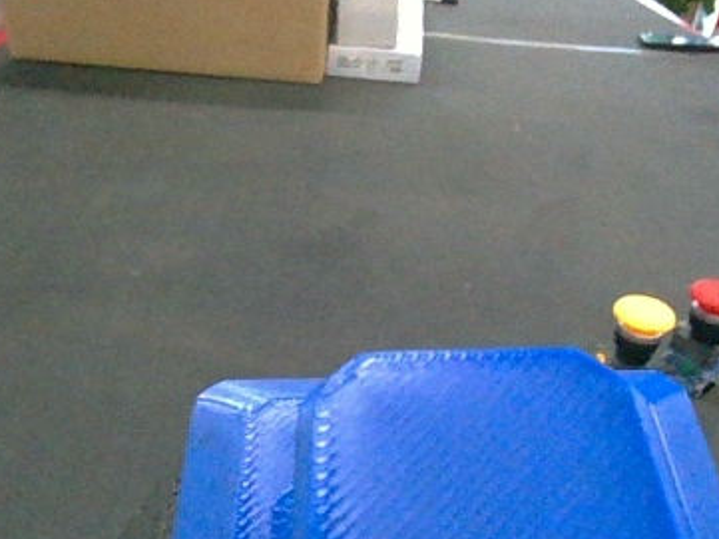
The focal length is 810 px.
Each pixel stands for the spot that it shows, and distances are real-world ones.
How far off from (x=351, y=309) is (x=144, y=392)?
185 mm

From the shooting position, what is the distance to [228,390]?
0.264 ft

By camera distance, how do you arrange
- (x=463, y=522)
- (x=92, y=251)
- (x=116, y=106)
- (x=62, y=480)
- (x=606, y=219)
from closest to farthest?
(x=463, y=522), (x=62, y=480), (x=92, y=251), (x=606, y=219), (x=116, y=106)

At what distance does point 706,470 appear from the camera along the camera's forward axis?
0.234ft

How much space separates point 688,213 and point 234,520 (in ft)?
2.930

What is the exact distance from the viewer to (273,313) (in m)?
0.639

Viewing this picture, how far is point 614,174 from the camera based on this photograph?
965 mm

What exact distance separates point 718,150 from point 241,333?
74.6 centimetres

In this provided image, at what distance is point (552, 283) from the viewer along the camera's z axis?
71.7 centimetres

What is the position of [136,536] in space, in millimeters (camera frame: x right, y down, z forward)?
(-20, 24, 72)

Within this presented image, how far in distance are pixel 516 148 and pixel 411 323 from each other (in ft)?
1.467

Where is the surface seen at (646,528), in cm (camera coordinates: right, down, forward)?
(2.4, 2.1, 6.7)

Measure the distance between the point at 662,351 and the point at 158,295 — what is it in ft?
1.299

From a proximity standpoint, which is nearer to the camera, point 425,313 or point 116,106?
point 425,313

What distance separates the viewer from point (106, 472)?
479mm

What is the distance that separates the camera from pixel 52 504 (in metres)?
0.453

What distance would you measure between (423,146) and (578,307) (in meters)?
0.371

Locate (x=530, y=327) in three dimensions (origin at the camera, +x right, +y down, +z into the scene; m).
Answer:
(0.137, 0.047, 0.649)

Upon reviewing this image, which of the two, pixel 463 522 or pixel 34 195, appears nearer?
pixel 463 522

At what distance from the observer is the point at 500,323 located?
2.140 feet

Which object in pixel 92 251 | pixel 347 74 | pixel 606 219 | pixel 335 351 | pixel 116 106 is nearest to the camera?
pixel 335 351

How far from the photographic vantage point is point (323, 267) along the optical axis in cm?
71.1

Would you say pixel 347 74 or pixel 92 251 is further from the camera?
pixel 347 74
